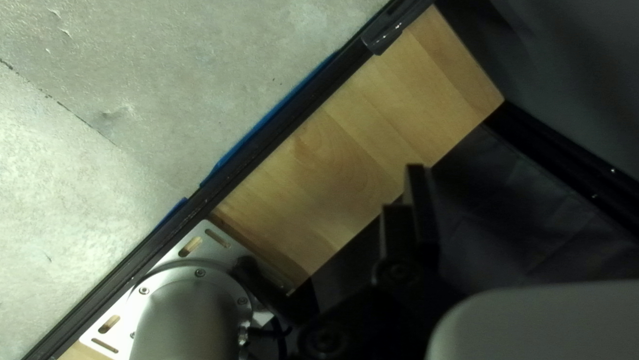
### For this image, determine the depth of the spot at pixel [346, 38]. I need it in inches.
17.5 inches

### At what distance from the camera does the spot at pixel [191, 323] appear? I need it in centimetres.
44.4 centimetres

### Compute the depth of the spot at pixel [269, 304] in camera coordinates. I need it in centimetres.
52.0 centimetres

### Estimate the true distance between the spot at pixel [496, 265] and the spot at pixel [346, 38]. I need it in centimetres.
36.3 centimetres

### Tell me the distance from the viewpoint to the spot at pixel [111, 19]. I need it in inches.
16.2 inches

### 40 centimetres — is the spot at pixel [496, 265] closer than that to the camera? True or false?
false

